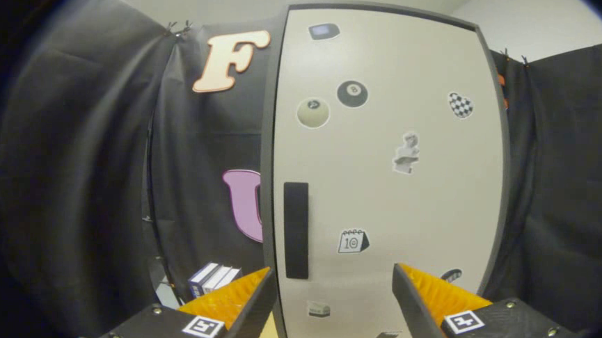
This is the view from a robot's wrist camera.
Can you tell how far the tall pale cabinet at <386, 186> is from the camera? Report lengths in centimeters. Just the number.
27.9
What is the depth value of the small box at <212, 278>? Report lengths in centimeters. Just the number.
54.5
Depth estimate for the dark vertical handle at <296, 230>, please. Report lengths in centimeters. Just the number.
28.0
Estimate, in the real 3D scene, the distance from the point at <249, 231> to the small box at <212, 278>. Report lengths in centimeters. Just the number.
25.5
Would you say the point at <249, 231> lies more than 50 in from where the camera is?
No
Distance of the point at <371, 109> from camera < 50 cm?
Yes
